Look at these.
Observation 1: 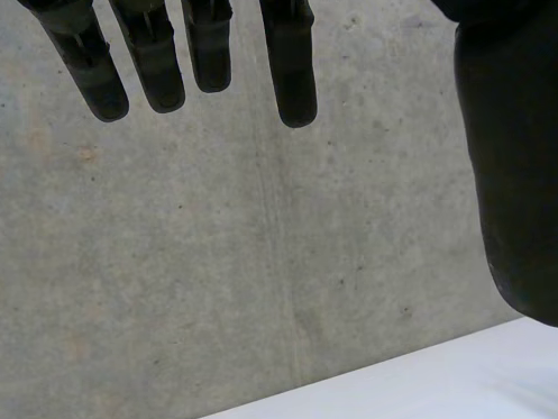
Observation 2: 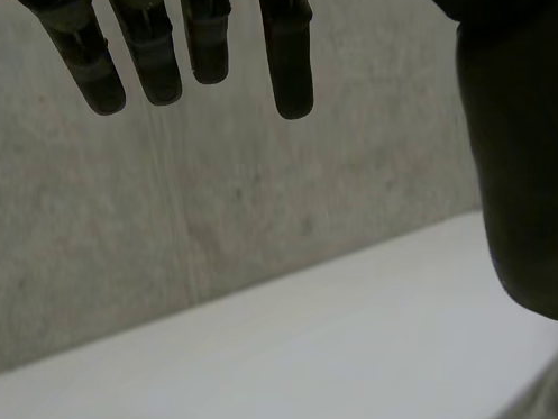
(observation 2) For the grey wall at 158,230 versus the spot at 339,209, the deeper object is the spot at 339,209.
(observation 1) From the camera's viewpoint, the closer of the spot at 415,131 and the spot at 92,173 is the spot at 92,173.
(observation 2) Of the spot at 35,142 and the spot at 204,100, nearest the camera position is the spot at 35,142.
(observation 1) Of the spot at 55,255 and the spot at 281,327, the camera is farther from the spot at 281,327.
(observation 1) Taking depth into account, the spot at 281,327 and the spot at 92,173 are 35.7 centimeters apart.
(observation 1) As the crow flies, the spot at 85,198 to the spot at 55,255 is 8.6 centimeters.
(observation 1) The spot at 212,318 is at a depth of 65.8 centimeters.
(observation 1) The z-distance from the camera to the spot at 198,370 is 65.2 centimeters.
